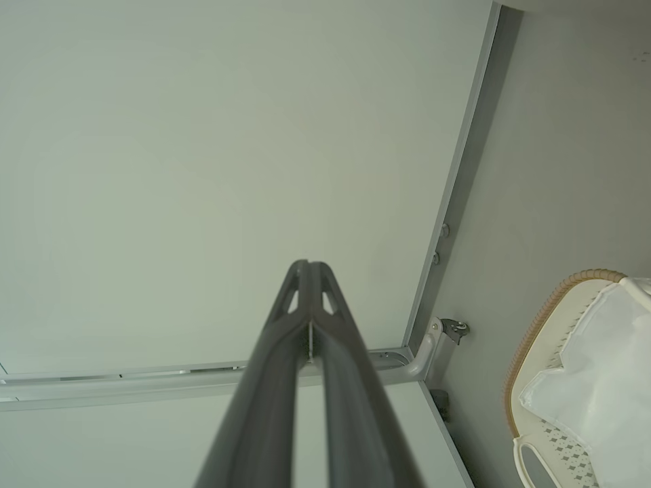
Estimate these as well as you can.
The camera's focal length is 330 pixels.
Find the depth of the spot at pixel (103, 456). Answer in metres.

0.684

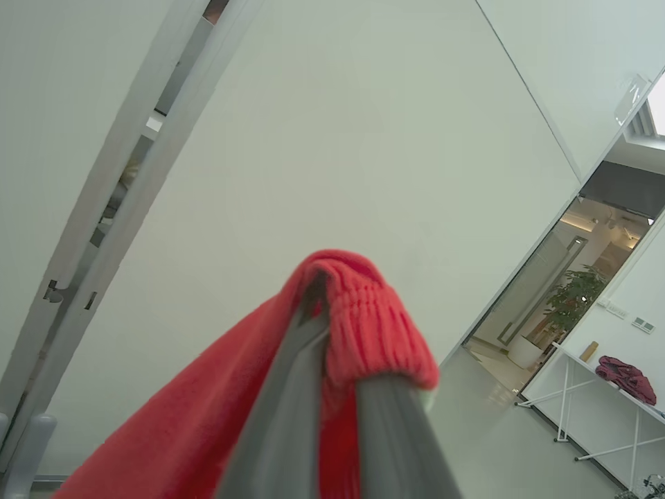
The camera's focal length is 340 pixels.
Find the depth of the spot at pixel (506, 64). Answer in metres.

0.674

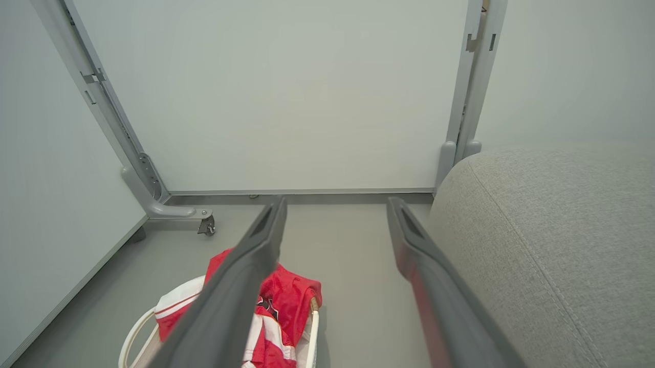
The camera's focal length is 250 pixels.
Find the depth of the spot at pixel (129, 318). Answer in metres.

0.600

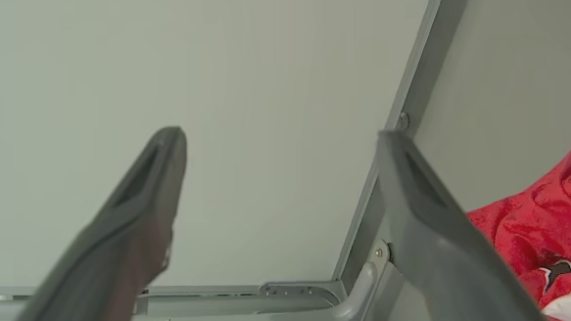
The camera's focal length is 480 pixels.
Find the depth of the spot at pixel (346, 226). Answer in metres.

1.005

